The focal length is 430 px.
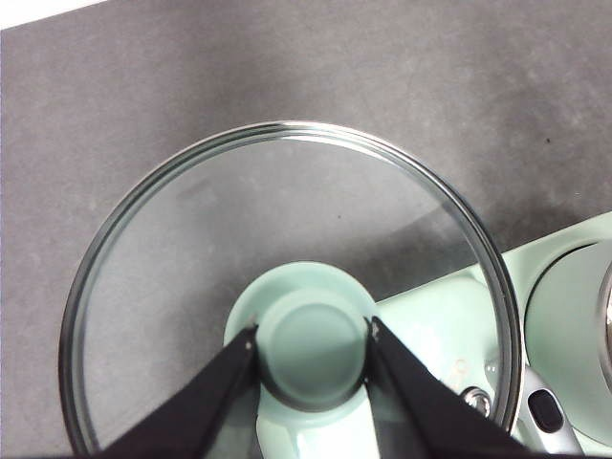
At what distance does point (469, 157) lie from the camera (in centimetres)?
42.6

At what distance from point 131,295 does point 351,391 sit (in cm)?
31.9

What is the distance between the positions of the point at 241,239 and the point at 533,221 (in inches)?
10.84

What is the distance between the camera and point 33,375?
0.359 metres

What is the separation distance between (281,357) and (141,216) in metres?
0.086

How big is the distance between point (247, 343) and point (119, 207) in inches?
3.21

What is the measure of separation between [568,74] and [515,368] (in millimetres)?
410

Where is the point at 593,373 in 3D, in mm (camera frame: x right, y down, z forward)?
(165, 85, 257)

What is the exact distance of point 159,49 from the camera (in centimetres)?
43.2

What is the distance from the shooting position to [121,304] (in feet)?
1.234

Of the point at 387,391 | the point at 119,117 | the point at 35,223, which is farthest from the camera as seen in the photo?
the point at 119,117

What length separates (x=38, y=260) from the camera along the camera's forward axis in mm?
380

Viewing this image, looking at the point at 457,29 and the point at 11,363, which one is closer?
the point at 11,363

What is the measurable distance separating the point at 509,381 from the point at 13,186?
42.4 cm

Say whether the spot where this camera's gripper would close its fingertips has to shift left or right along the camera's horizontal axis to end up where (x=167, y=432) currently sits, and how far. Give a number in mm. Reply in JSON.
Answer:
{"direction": "left", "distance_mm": 25}

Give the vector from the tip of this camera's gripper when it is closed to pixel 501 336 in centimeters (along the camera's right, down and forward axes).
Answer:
(6.9, 1.0, 3.9)

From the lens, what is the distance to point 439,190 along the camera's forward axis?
0.171 meters

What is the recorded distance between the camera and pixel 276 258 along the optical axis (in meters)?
0.394

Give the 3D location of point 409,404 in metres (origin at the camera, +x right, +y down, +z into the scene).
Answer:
(0.018, 0.032, 0.080)

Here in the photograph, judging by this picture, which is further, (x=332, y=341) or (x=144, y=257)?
(x=144, y=257)

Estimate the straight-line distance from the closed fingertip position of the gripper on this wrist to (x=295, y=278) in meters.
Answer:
0.017

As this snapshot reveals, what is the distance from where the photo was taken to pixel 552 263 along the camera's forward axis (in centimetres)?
34.7

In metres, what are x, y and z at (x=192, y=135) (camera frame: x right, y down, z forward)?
(-0.115, -0.090, 0.414)

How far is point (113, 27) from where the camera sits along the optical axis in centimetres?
43.5

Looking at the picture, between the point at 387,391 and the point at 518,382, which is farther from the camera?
the point at 518,382

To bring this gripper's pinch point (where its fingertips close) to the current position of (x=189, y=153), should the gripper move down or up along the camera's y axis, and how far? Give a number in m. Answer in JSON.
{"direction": "up", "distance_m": 0.058}

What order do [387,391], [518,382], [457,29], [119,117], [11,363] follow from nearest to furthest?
[387,391] → [518,382] → [11,363] → [119,117] → [457,29]
